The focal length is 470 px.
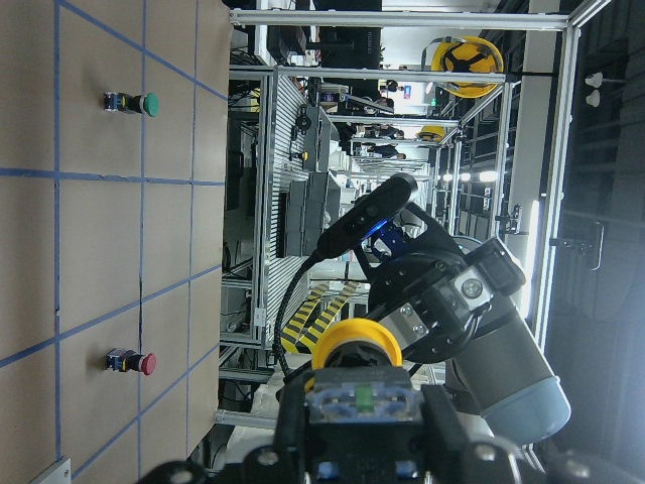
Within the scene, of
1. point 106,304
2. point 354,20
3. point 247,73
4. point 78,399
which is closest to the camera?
point 78,399

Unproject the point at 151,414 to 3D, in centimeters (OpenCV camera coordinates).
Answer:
(-37.7, 37.1, 101.4)

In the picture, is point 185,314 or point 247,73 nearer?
point 185,314

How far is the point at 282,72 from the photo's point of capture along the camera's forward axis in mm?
1865

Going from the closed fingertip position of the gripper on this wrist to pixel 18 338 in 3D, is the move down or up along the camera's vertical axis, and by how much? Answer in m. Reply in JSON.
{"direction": "down", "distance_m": 0.067}

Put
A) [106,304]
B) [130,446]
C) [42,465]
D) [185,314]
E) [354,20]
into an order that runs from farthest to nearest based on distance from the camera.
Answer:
[354,20]
[185,314]
[130,446]
[106,304]
[42,465]

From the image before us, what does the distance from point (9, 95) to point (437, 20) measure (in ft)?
3.361

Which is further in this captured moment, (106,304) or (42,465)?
(106,304)

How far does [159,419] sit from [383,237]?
0.914 m

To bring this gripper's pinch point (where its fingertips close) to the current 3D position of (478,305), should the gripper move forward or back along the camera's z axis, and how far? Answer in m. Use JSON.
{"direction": "forward", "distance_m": 0.108}

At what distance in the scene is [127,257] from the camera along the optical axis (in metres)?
0.872

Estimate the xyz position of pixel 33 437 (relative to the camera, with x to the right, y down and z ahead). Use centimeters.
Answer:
(-41.3, 27.3, 65.8)

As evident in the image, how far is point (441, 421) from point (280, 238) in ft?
7.000

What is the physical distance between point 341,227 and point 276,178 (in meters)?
1.772

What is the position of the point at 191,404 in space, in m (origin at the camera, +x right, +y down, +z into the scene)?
(-0.355, 0.428, 1.244)

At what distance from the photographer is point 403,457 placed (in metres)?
0.131

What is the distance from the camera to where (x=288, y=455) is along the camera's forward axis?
0.114 metres

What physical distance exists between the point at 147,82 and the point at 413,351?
0.819 m

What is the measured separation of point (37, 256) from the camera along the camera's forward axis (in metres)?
0.641

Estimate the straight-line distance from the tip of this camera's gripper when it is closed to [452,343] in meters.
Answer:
0.134

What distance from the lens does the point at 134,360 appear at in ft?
2.714

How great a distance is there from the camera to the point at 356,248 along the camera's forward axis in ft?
1.159

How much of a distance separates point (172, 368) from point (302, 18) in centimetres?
97.1

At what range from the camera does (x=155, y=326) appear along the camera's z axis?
1004 millimetres

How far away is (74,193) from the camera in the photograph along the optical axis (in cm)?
70.6

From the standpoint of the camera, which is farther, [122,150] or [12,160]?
[122,150]

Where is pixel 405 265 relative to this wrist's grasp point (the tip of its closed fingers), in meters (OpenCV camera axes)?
(0.040, -0.043, 0.146)
